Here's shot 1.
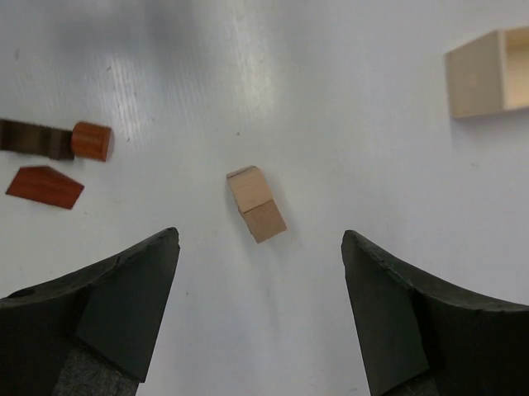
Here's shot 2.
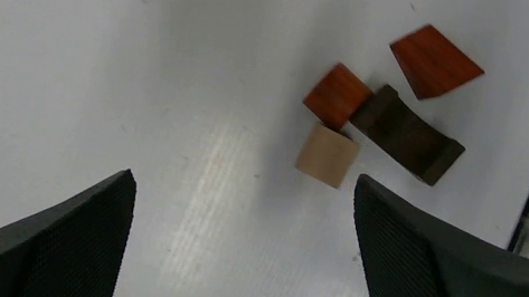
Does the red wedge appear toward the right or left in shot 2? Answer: Right
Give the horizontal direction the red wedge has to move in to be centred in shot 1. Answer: Right
